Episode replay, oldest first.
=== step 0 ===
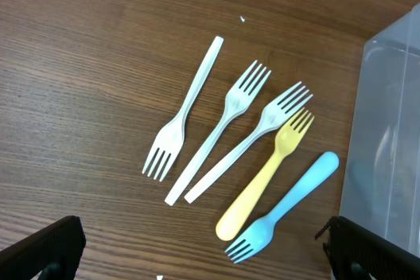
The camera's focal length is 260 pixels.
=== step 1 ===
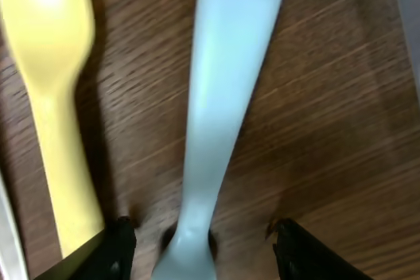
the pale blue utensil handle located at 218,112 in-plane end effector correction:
right 0.5 cm, then up 4.4 cm
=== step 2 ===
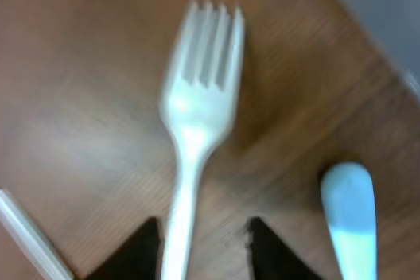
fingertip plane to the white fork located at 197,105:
2.3 cm
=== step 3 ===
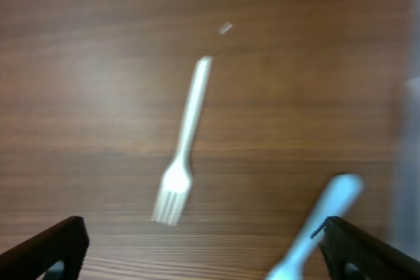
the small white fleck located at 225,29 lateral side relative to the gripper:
right
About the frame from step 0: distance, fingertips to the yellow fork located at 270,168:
17.9 cm
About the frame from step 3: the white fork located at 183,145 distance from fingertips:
17.4 cm
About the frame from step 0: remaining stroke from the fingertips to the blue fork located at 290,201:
14.1 cm
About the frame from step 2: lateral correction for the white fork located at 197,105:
left 0.3 cm
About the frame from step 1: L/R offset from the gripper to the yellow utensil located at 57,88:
left 4.2 cm
